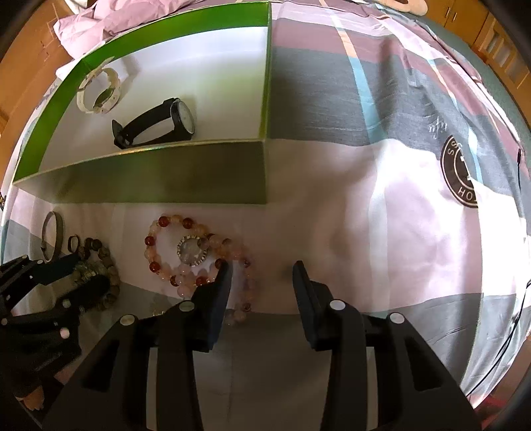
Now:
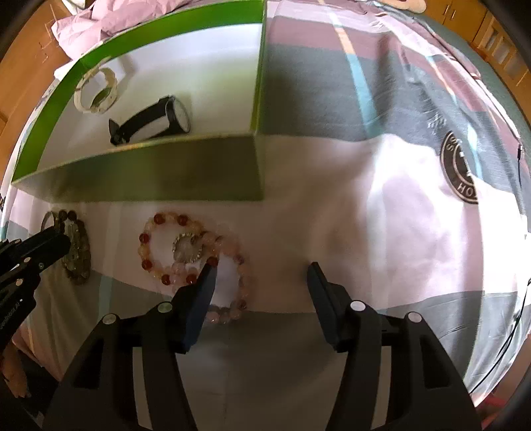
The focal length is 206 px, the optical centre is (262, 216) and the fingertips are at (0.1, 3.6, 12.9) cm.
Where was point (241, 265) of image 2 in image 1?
[247, 267]
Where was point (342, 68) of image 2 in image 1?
[345, 72]
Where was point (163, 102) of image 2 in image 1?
[168, 104]
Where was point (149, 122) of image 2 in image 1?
[153, 124]
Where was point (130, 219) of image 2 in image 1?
[134, 221]
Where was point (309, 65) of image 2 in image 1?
[312, 68]
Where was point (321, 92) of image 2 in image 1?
[323, 95]
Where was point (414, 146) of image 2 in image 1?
[416, 151]
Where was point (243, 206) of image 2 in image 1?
[247, 209]
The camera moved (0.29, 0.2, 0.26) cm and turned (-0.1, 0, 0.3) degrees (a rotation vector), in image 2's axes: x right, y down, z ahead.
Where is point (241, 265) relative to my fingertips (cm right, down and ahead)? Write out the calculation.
Match in image 1: (247, 267)
Lens distortion: small
Without the rotation = (247, 267) rotated by (0.1, 0, -0.3) degrees = (247, 267)
Parallax in x = 247 − 241 = 6 px, too small to triangulate
Depth by eye ≈ 12.6 cm
Right of the camera = (x − centre x) × depth ÷ focal length = (241 − 262) × 12.6 ÷ 206 = -1.3 cm
Down from the camera = (y − centre y) × depth ÷ focal length = (265 − 216) × 12.6 ÷ 206 = 3.0 cm
Offset = (right, down, depth) − fingertips = (-1.3, 3.0, 12.6) − (0.1, 3.6, 12.9) = (-1.4, -0.6, -0.3) cm
Would closing now pinch that exact spot? yes
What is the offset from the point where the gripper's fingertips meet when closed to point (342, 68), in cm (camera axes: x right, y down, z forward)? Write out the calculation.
Match in image 1: (345, 72)
Lens distortion: too large to triangulate
Depth by eye ≈ 17.2 cm
Right of the camera ≈ 9.0 cm
Down from the camera ≈ -16.5 cm
Offset = (right, down, depth) − fingertips = (9.0, -16.5, 17.2) − (0.1, 3.6, 12.9) = (8.9, -20.1, 4.3) cm
Would closing now pinch that exact spot? no
